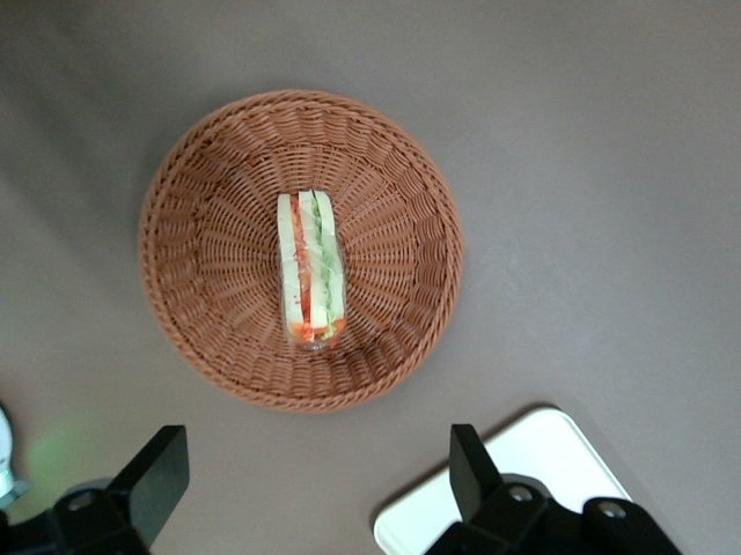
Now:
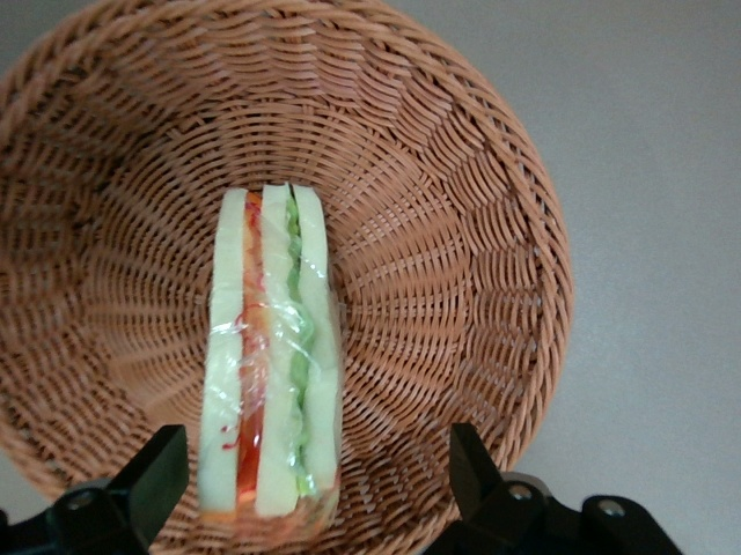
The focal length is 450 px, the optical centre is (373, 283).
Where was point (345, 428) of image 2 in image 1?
[350, 327]
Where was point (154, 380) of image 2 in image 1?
[241, 305]
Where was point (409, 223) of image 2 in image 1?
[378, 208]
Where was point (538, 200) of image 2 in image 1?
[440, 191]
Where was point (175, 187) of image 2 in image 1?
[249, 196]
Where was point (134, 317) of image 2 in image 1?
[229, 269]
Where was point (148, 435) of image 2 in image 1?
[236, 338]
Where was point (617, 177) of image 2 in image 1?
[493, 175]
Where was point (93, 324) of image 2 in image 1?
[204, 275]
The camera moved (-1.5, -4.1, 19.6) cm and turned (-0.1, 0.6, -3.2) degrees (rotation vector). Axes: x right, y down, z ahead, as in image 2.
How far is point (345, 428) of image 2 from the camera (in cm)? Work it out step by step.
Match in image 1: (350, 327)
Lens distortion: small
Corrected for the turn = (350, 327) rotated by (0.1, -0.6, 3.2) degrees = (343, 325)
Parallax in y = 325 − 428 = -103 px
Pixels from centre = 325 − 283 = 42 px
Depth = (focal length × move down − pixels from centre × move ahead) ÷ parallax = (450 × (-4.1) − 42 × 19.6) ÷ (-103) = (-1845 − 823.2) ÷ (-103) = -2668.2 ÷ (-103) = 25.9 cm
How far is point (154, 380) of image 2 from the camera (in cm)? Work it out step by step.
Match in image 1: (241, 305)
Lens distortion: small
Corrected for the turn = (241, 305) rotated by (0.1, -0.6, 3.2) degrees = (235, 297)
Parallax in y = 297 − 380 = -83 px
Pixels from centre = 297 − 283 = 14 px
Depth = (focal length × move down − pixels from centre × move ahead) ÷ parallax = (450 × (-4.1) − 14 × 19.6) ÷ (-83) = (-1845 − 274.4) ÷ (-83) = -2119.4 ÷ (-83) = 25.5 cm
